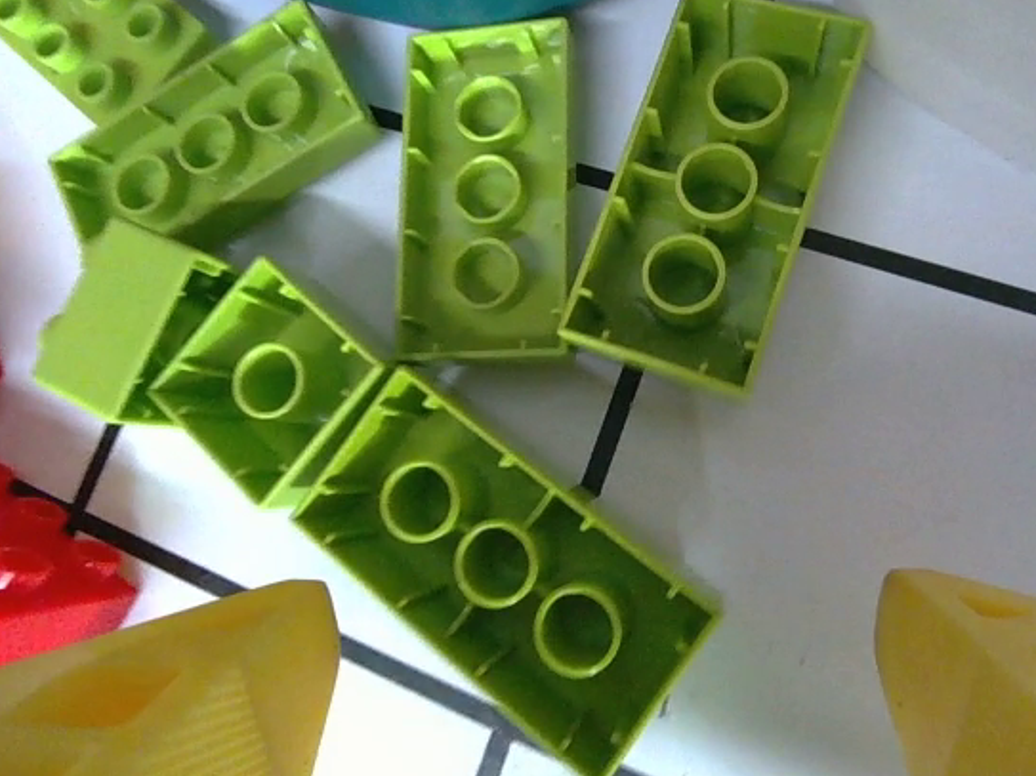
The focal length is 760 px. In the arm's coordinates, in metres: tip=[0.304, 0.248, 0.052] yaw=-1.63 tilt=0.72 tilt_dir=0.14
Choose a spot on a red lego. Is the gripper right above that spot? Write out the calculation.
Red lego: at (48, 588)
Going straight down, the gripper lands at: (627, 597)
Offset right in the picture ≈ -0.102 m
Offset up in the picture ≈ 0.001 m
Picture right, in the arm's axes = (cos(yaw), sin(yaw)) = (cos(-1.63), sin(-1.63)) = (-0.059, -0.998)
Picture up, in the arm's axes = (-sin(yaw), cos(yaw)) = (0.998, -0.059)
Move = offset right * picture right + offset up * picture up = -0.102 * (-0.059, -0.998) + 0.001 * (0.998, -0.059) = (0.007, 0.102) m
New position = tip + move = (0.304, 0.248) + (0.007, 0.102) = (0.311, 0.350) m
Length of the move = sqrt(0.007^2 + 0.102^2) = 0.102 m
Lined up (within 0.02 m)? 0.102 >= 0.02, so no
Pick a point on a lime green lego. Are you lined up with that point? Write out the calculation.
Lime green lego: at (697, 235)
Going straight down, the gripper lands at: (627, 597)
Offset right in the picture ≈ 0.014 m
Offset up in the picture ≈ 0.056 m
Picture right, in the arm's axes = (cos(yaw), sin(yaw)) = (cos(-1.63), sin(-1.63)) = (-0.059, -0.998)
Picture up, in the arm's axes = (-sin(yaw), cos(yaw)) = (0.998, -0.059)
Move = offset right * picture right + offset up * picture up = 0.014 * (-0.059, -0.998) + 0.056 * (0.998, -0.059) = (0.055, -0.017) m
New position = tip + move = (0.304, 0.248) + (0.055, -0.017) = (0.359, 0.231) m
Length of the move = sqrt(0.055^2 + (-0.017)^2) = 0.058 m
Lined up (within 0.02 m)? 0.058 >= 0.02, so no
